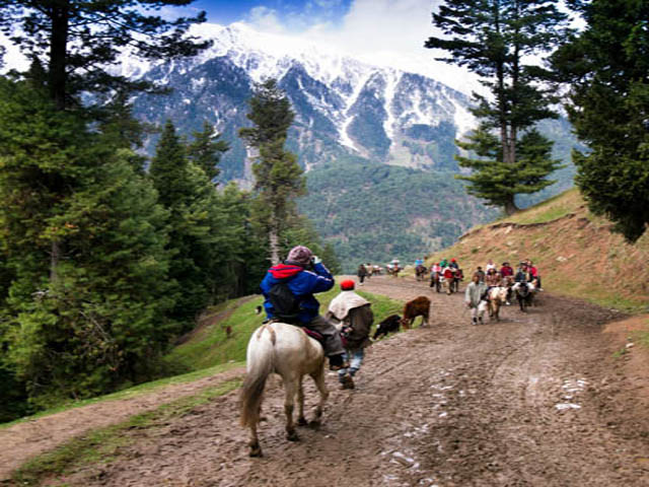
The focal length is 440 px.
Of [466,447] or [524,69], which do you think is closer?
[466,447]

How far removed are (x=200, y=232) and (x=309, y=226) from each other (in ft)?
106

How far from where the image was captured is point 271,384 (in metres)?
9.13

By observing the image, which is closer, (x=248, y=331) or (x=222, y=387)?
(x=222, y=387)

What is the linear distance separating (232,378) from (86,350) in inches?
238

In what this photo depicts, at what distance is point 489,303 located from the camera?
16172mm

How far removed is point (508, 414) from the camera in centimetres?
666

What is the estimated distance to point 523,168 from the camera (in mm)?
35031

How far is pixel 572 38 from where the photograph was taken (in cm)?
1697

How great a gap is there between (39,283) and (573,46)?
20608 mm

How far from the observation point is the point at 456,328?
14.9 metres

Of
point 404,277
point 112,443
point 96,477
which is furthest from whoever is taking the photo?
point 404,277

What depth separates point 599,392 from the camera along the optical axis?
7477 millimetres

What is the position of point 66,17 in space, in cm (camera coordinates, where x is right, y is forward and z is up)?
(-836, 1409, 731)

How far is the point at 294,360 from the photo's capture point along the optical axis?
5.66m

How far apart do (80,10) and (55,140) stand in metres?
4.23

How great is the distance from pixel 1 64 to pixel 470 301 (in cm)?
1775

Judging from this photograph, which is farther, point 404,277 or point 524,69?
point 404,277

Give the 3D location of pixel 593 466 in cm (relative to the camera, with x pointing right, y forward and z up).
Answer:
(309, 499, -255)

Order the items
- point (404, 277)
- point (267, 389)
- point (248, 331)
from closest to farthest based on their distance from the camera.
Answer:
point (267, 389), point (248, 331), point (404, 277)

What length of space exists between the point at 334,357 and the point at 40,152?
38.2 feet

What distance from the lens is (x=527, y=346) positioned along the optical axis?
11406 millimetres

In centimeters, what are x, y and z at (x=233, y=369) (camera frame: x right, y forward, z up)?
(-235, 1126, -327)
